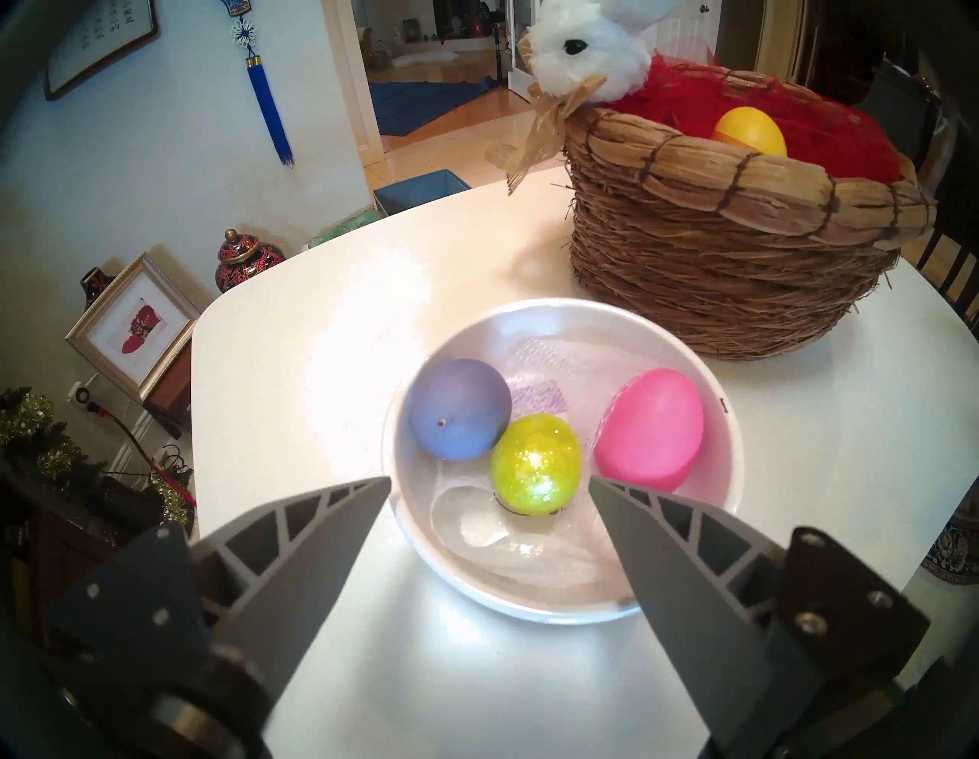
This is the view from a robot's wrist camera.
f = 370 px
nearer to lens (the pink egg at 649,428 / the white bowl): The white bowl
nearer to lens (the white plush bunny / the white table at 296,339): The white plush bunny
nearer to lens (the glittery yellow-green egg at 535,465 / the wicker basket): The glittery yellow-green egg
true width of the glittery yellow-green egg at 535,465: 35 mm
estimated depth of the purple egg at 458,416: 140 mm
